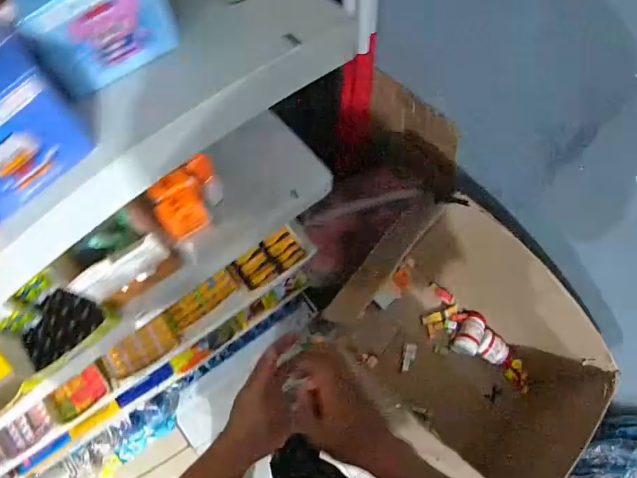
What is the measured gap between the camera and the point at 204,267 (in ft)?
1.61

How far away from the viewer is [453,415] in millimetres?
915

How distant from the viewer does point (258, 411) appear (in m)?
0.43

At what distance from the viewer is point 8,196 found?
19.9 cm

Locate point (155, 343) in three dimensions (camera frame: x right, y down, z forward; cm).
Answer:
(-29.0, 18.5, 71.1)

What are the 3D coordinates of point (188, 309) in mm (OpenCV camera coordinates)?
(-228, 124, 723)

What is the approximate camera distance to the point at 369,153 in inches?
38.11

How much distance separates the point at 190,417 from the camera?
45.82 inches

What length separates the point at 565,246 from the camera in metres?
0.74

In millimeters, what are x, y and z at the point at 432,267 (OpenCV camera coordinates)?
(272, 58, 992)

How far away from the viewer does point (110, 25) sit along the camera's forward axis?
0.695 ft

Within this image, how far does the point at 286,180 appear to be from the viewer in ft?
1.65
